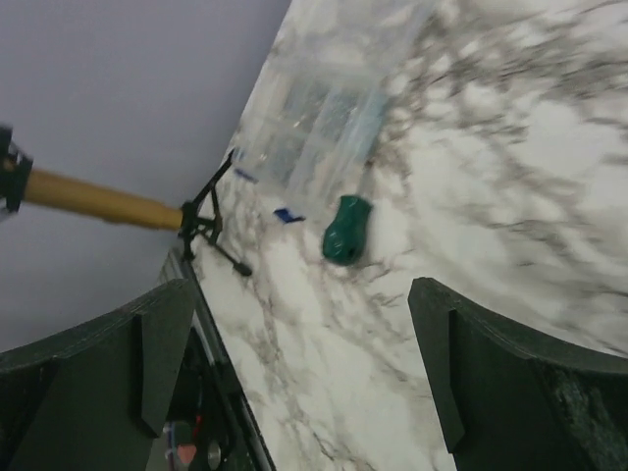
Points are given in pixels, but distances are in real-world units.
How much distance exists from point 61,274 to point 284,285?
1.469 feet

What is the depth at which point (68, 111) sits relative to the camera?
52.4 cm

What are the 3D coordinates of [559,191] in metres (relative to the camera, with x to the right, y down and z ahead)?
(0.142, -0.027, 0.222)

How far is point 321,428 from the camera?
32.8 centimetres

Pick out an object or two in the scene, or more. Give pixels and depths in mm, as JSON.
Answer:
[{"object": "small tripod", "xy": [206, 228], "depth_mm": 538}]

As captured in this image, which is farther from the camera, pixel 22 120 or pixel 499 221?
pixel 22 120

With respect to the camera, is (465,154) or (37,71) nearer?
(465,154)

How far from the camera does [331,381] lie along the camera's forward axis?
0.331 m

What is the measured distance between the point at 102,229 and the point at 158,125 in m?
0.197

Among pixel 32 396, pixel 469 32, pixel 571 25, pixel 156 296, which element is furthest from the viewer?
pixel 469 32

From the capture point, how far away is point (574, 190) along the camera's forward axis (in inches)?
8.52

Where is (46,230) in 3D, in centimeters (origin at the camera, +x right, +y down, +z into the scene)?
(-41.7, -1.2, 58.9)

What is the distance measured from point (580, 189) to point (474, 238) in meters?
0.067

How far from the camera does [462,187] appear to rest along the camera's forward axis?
0.893ft

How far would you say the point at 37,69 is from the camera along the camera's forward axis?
487 mm

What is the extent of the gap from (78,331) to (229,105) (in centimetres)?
57.8

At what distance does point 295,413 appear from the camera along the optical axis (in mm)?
358

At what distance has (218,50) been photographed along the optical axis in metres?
0.570
